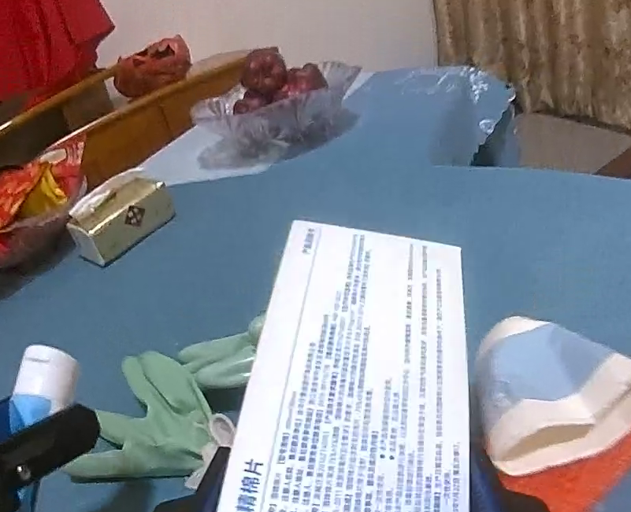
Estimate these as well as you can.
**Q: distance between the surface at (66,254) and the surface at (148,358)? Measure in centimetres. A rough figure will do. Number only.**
41

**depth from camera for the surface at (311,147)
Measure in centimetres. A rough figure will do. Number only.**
68

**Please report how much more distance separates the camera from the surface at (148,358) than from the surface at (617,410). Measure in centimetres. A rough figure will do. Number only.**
14

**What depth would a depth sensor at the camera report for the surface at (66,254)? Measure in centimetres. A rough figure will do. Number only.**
63

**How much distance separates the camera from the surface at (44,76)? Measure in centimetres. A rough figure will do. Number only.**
111

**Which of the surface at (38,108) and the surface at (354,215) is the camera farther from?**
surface at (38,108)

